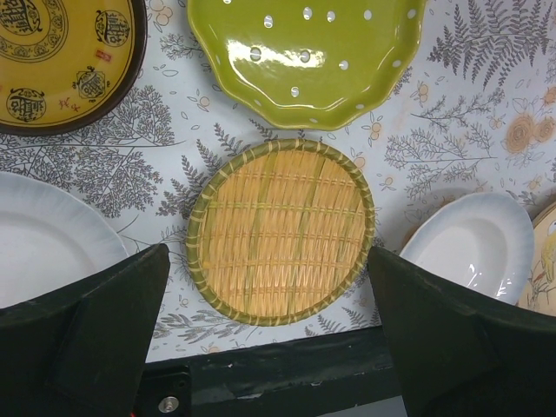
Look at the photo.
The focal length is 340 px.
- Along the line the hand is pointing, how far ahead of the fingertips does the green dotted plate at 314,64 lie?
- In the gripper's forward direction, the gap from the tips to the green dotted plate at 314,64 measures 18.8 centimeters.
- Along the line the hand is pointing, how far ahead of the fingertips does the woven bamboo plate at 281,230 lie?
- In the gripper's forward direction, the gap from the tips to the woven bamboo plate at 281,230 measures 10.7 centimeters.
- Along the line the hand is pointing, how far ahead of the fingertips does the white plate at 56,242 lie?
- In the gripper's forward direction, the gap from the tips to the white plate at 56,242 measures 6.3 centimeters.
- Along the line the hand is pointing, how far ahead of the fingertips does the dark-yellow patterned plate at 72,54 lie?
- In the gripper's forward direction, the gap from the tips to the dark-yellow patterned plate at 72,54 measures 14.4 centimeters.
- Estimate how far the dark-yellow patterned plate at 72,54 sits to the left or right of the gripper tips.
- The sideways correction needed to align the end effector with the dark-yellow patterned plate at 72,54 is 13.3 centimeters to the left.
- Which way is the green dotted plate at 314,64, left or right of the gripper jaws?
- Relative to the gripper, the green dotted plate at 314,64 is on the right.
